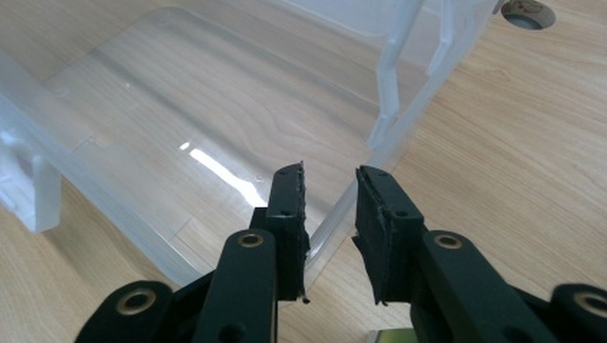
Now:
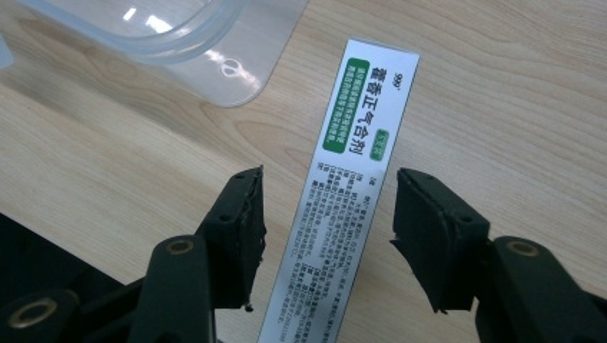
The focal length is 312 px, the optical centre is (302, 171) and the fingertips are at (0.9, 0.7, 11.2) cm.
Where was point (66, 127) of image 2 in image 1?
[66, 284]
